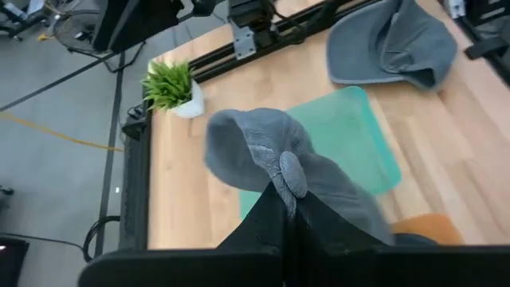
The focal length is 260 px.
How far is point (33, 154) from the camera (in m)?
2.43
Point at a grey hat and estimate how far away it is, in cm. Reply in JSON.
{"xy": [392, 45], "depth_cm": 50.2}
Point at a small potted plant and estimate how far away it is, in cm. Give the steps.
Position in the image: (174, 92)
Endpoints: (147, 90), (200, 90)
Span in the image = 200 - 147 = 53 px
Actual span: about 11.9 cm
Depth = focal length * actual span / span in the image = 260 * 11.9 / 53 = 58.4 cm
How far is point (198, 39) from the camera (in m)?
0.76
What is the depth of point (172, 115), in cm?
68.3
